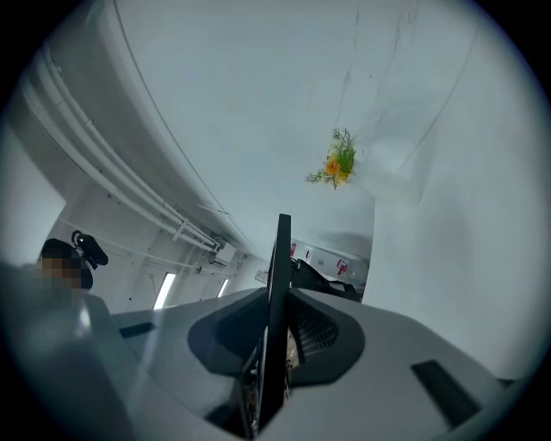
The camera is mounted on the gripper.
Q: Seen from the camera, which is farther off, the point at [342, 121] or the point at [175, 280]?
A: The point at [175, 280] is farther.
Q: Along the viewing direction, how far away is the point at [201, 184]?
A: 1.30m.
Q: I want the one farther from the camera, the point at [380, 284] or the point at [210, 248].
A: It's the point at [210, 248].
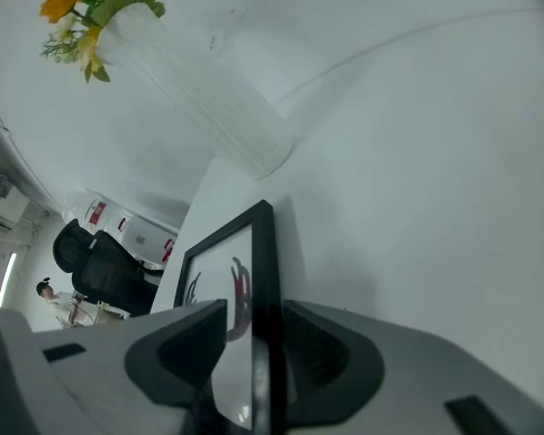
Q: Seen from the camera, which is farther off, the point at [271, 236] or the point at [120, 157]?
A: The point at [120, 157] is farther.
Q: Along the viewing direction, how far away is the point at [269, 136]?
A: 0.18m.
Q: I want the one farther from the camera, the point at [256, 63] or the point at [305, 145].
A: It's the point at [256, 63].
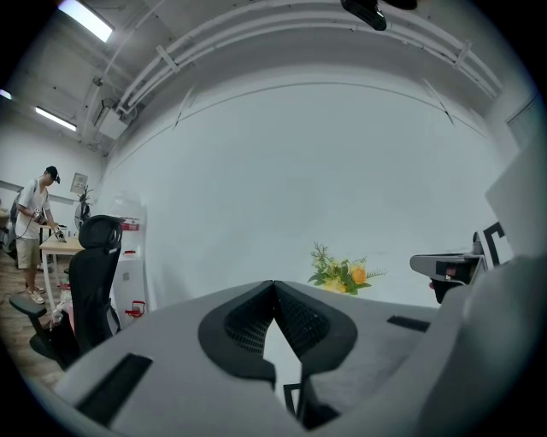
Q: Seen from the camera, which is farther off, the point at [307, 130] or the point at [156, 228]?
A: The point at [156, 228] is farther.
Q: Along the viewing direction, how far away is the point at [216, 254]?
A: 0.63m.
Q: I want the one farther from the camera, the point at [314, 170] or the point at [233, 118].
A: It's the point at [233, 118].
